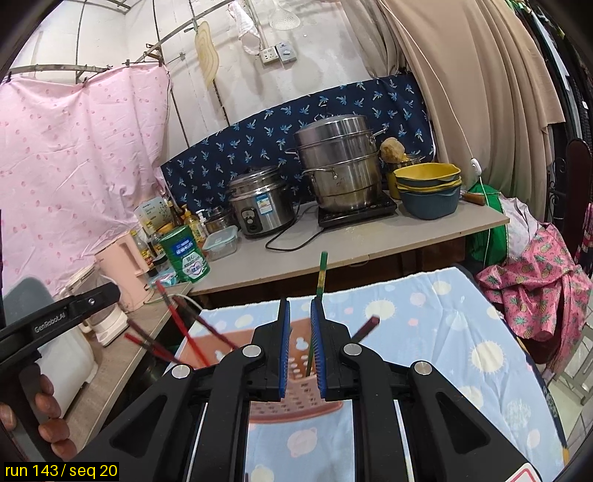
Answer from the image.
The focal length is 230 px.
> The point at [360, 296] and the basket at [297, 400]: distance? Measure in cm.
around 28.5cm
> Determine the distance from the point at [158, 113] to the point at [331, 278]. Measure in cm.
around 128.4cm
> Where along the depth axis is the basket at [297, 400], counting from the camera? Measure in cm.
around 24.9cm
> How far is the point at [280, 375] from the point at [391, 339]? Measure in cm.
around 34.8cm
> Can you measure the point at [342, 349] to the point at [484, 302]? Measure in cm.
around 43.3cm
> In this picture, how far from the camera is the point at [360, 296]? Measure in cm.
around 48.1cm
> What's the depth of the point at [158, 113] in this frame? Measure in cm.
around 96.6cm
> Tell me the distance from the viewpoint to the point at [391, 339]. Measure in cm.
around 35.3cm
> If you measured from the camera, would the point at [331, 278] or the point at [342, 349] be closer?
the point at [342, 349]
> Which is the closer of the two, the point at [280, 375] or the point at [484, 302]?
the point at [280, 375]
